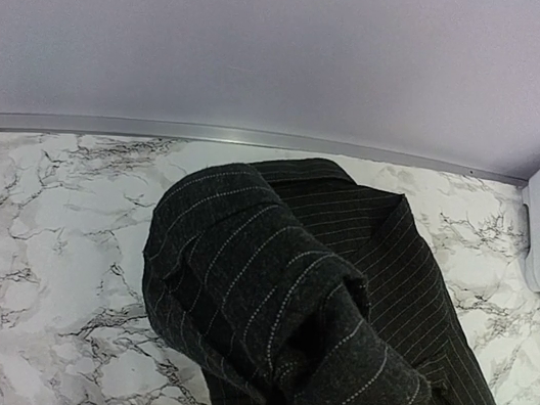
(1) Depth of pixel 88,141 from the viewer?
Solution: about 34.0 centimetres
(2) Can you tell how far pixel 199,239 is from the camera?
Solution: about 12.0 centimetres
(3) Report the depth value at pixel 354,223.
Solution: about 36.9 centimetres
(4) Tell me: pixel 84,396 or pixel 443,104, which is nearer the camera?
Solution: pixel 84,396
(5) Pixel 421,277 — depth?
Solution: about 34.4 centimetres
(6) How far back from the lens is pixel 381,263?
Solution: about 35.4 centimetres
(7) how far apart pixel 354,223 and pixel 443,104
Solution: about 19.2 centimetres
